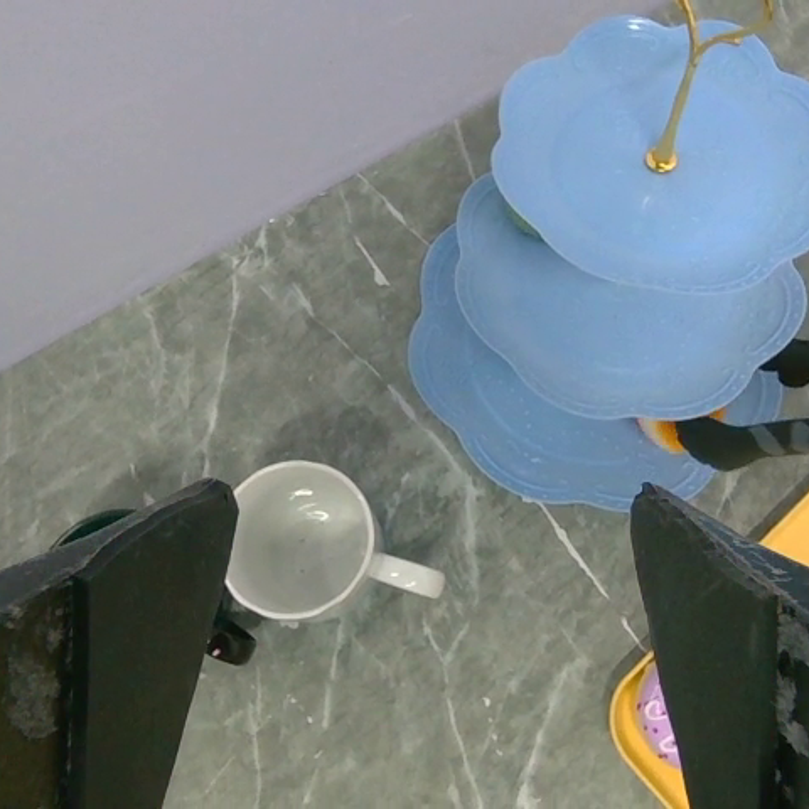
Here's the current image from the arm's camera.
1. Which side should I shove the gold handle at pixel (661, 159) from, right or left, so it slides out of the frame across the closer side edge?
left
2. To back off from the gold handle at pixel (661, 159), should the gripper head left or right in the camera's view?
left
